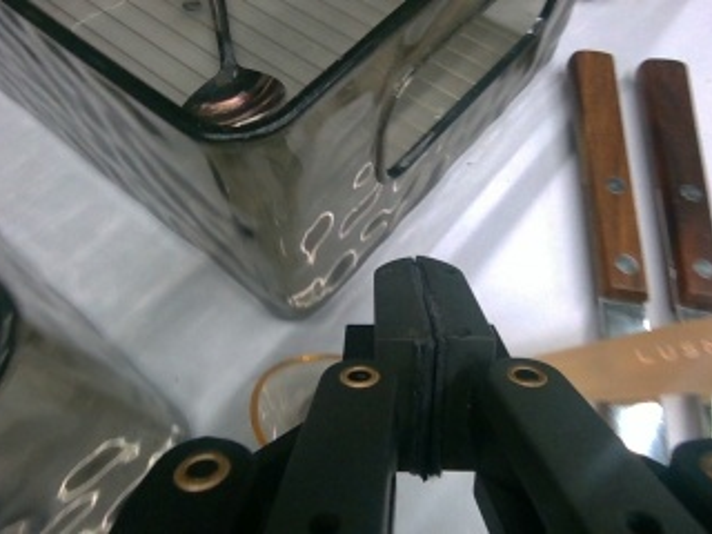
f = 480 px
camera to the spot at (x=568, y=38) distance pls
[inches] Approximately 7.6 in.
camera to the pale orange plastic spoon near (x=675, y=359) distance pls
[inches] Approximately 4.4 in.
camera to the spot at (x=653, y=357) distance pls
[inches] Approximately 4.5 in.
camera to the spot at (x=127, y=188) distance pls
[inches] Approximately 5.9 in.
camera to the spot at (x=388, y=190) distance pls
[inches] Approximately 4.9 in.
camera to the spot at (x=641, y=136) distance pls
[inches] Approximately 6.6 in.
